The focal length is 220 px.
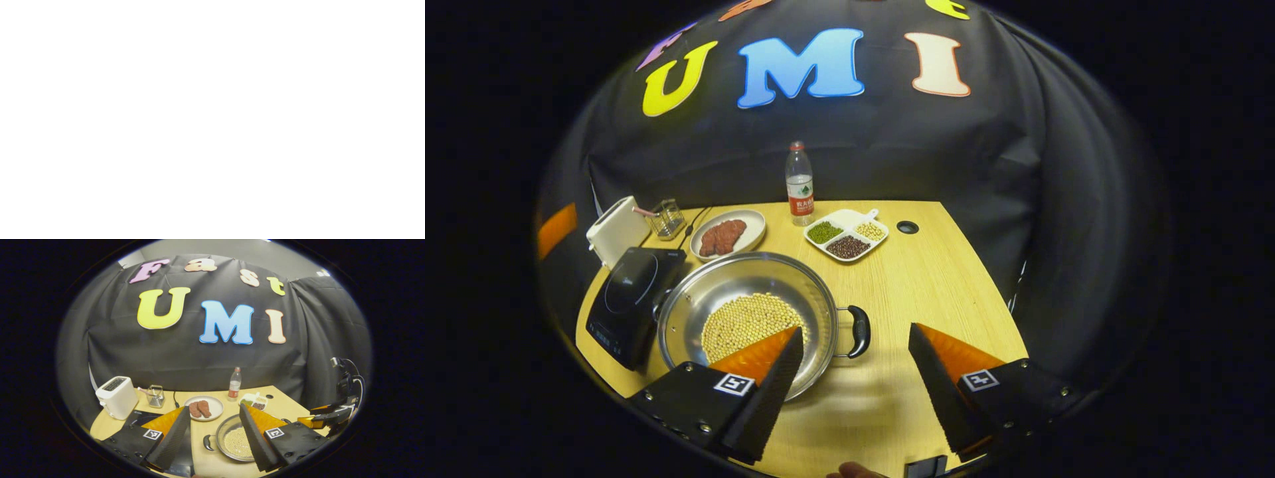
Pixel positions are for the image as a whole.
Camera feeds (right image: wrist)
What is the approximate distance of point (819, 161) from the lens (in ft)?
1.645

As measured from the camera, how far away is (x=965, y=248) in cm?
41.0

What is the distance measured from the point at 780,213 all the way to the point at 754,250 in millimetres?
159

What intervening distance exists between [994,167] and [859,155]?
38.4 cm

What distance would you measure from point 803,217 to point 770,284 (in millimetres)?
212

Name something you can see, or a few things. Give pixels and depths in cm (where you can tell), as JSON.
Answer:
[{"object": "plate", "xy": [751, 229], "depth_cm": 47.3}, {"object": "black cooktop", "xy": [627, 294]}, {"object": "light wooden counter", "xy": [929, 279], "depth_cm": 34.7}, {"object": "bottle", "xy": [800, 183], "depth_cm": 42.5}, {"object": "white divided dish", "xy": [846, 220], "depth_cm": 48.3}, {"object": "pot", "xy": [743, 293], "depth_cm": 31.0}]

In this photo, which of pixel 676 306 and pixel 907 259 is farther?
pixel 907 259

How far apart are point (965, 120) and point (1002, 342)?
0.555 metres

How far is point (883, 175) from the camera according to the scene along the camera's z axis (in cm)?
52.8

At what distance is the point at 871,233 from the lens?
441 millimetres

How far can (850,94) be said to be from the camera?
1.259ft

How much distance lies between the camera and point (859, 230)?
0.448 meters

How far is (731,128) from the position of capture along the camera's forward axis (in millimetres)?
418

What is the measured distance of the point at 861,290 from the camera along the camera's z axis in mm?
333

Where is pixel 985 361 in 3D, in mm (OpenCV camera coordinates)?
(69, 69, 77)

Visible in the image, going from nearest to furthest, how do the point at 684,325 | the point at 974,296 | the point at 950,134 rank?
the point at 684,325 < the point at 974,296 < the point at 950,134

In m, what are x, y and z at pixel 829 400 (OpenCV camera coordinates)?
(-0.026, 0.209, 0.185)

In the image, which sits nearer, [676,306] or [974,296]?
[676,306]
